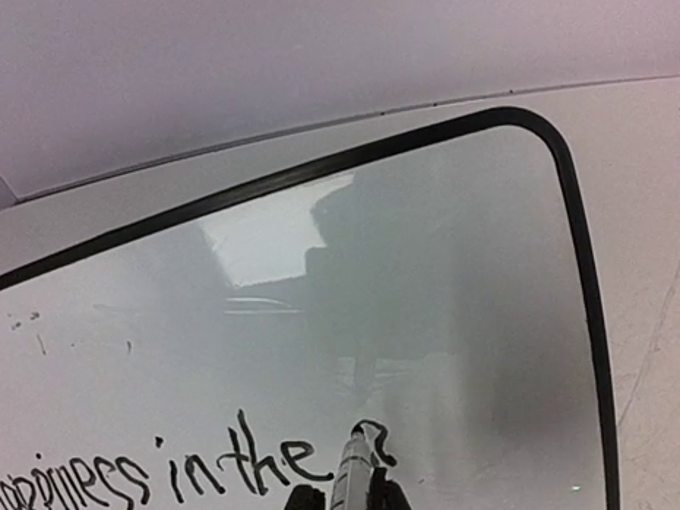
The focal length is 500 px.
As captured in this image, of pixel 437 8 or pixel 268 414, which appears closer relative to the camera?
pixel 268 414

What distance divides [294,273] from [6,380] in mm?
137

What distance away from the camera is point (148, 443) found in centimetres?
17.6

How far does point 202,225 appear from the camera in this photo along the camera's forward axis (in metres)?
0.158

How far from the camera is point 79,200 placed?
671 mm

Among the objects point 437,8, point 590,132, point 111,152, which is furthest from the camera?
point 111,152

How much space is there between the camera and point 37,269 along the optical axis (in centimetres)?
16.6

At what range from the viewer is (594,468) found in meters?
0.158

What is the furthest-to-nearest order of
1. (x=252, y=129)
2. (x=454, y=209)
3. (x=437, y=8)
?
(x=252, y=129) > (x=437, y=8) > (x=454, y=209)

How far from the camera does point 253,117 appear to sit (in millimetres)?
635

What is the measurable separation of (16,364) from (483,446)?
0.605 ft

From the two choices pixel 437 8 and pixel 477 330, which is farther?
pixel 437 8

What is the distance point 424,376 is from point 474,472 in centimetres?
4.3

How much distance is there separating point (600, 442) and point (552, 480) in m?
0.022

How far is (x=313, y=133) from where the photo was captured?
56.4cm

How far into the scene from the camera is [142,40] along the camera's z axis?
1.851 feet

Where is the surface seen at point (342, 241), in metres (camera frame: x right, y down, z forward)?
(0.001, -0.004, 0.154)

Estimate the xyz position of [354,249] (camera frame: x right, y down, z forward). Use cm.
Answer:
(0.4, -0.2, 15.4)

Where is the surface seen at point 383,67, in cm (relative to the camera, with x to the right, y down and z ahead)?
(5.1, -21.6, 55.5)

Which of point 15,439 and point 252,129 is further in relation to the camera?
point 252,129

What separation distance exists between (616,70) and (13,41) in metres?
0.796

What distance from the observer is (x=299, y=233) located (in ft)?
0.510
